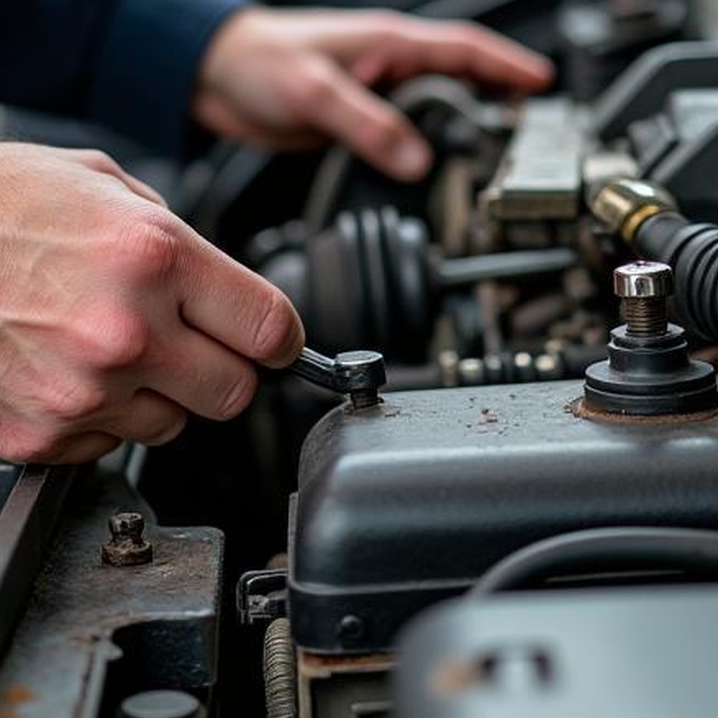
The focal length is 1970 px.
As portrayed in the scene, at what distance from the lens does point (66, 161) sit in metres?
0.97

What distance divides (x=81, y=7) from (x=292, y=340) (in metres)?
0.66

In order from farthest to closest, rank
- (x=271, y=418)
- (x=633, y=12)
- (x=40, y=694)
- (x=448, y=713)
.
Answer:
(x=633, y=12) > (x=271, y=418) > (x=40, y=694) > (x=448, y=713)

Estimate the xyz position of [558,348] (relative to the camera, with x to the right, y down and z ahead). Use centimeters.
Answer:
(11, -1, 110)

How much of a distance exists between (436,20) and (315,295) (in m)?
0.61

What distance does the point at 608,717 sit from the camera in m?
0.58

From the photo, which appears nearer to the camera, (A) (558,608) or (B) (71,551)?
(A) (558,608)

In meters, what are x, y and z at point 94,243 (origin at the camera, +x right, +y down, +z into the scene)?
(-0.12, -0.05, 0.92)

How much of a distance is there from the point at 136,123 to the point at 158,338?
2.13 feet

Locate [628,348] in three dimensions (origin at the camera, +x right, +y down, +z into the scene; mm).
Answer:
(122, -5, 891)

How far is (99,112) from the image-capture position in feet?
5.16

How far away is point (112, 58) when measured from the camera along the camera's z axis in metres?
1.55

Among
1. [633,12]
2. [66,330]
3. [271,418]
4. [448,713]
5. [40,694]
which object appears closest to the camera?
[448,713]

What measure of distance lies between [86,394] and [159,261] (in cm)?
7

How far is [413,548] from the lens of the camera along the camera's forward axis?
32.0 inches

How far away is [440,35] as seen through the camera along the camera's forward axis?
1.55 metres

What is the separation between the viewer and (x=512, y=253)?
1273mm

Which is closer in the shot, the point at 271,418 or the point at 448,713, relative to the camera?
the point at 448,713

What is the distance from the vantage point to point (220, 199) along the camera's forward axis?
1.62m

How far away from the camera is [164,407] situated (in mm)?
976

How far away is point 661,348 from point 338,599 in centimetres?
19

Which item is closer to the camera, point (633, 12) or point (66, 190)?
point (66, 190)

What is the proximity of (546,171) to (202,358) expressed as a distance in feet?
1.15
